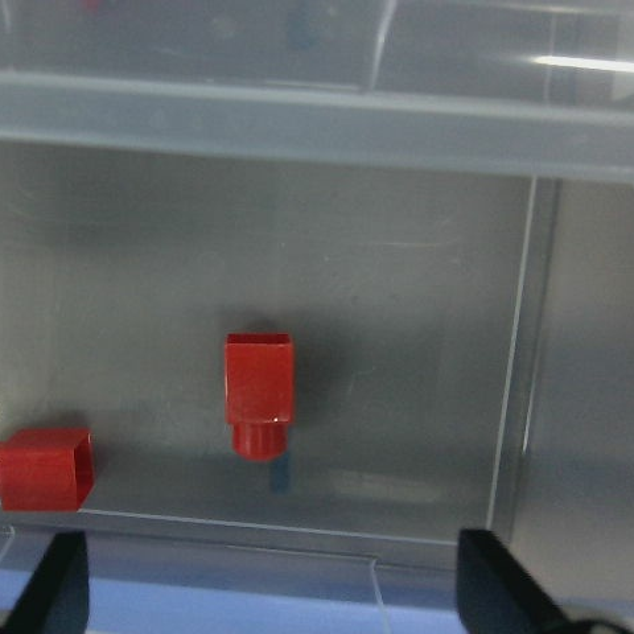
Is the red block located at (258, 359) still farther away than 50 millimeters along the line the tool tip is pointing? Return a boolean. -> true
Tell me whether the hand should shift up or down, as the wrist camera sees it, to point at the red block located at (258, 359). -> up
